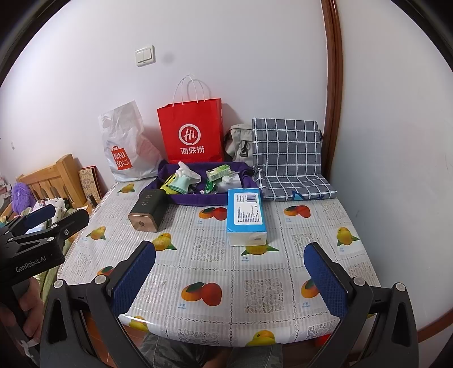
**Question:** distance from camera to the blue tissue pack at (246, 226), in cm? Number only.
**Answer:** 38.2

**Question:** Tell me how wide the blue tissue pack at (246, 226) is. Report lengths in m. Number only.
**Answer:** 0.086

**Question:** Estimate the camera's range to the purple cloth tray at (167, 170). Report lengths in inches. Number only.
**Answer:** 26.9

